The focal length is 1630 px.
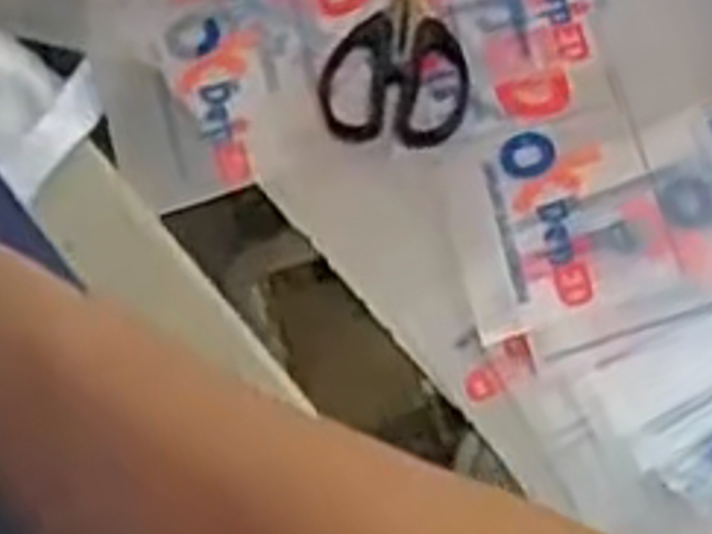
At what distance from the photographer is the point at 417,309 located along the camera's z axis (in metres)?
0.68

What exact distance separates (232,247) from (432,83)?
0.11 m

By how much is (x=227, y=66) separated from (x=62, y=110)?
0.07 meters

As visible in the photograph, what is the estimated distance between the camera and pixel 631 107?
0.71m

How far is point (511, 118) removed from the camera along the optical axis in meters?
0.72

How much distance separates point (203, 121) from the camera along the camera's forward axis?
73.6cm

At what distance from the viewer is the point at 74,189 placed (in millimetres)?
726

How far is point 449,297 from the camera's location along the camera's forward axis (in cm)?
68.1

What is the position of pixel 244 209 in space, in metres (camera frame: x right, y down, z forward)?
(-0.047, -0.025, 0.715)

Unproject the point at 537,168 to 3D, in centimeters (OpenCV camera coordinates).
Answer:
(7.8, -4.2, 70.1)

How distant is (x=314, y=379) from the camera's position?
2.237ft

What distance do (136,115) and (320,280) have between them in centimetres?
11.6

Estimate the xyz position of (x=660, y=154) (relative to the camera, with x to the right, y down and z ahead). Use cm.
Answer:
(13.0, -4.8, 68.8)

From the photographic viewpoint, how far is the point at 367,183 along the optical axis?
0.71 metres

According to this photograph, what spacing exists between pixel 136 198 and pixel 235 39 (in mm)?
87

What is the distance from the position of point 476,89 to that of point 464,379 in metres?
0.14

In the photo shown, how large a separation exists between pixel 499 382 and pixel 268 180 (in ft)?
0.46

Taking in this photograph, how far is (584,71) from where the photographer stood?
0.72m
